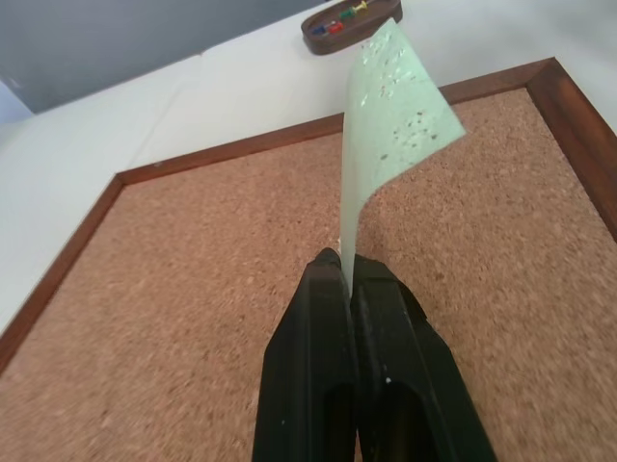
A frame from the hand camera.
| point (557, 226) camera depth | 131 mm. |
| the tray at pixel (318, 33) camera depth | 350 mm. |
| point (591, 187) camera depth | 135 mm. |
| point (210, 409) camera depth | 129 mm. |
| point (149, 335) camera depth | 163 mm. |
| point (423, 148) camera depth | 68 mm. |
